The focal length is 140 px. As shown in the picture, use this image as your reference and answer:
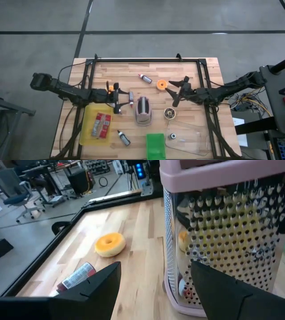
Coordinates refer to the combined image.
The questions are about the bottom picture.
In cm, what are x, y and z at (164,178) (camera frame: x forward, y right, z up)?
(12.9, 1.9, 5.6)

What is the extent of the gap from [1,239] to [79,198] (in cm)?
210.8

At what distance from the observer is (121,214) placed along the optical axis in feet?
1.88

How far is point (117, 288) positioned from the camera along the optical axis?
94 millimetres

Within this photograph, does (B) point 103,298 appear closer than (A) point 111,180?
Yes

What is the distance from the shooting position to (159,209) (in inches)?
20.75

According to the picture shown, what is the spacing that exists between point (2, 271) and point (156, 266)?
107.40 inches

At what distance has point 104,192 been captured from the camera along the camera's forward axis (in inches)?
150.73

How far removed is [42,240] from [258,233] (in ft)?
10.14

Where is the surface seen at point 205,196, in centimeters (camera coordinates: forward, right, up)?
(12.1, 5.2, 3.8)

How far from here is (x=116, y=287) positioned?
9.2 centimetres

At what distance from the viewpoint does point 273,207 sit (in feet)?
0.40

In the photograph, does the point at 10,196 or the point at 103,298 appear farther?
the point at 10,196

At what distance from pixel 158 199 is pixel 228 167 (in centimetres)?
51.5

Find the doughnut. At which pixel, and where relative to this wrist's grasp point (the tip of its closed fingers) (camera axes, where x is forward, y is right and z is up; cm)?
(110,244), offset (26.3, -9.7, 1.0)

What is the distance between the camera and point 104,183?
4.64 meters

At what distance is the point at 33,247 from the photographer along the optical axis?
7.986 feet

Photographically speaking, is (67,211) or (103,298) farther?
(67,211)
